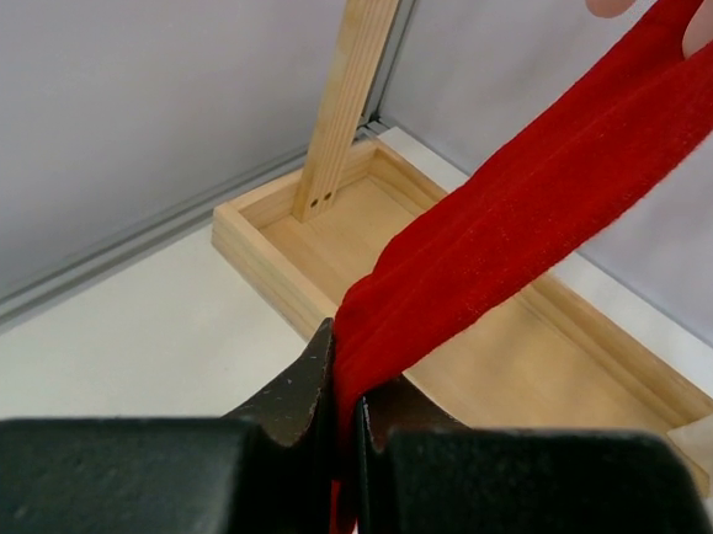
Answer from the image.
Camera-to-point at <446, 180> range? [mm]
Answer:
660
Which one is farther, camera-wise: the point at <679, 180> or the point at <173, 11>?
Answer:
point at <679, 180>
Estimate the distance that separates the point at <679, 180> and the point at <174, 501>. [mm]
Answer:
655
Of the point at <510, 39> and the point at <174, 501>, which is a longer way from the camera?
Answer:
point at <510, 39>
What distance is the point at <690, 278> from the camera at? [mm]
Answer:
592
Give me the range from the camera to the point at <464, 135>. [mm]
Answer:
688
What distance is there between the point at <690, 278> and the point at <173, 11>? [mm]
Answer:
641
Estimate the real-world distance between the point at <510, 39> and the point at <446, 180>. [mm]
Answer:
189
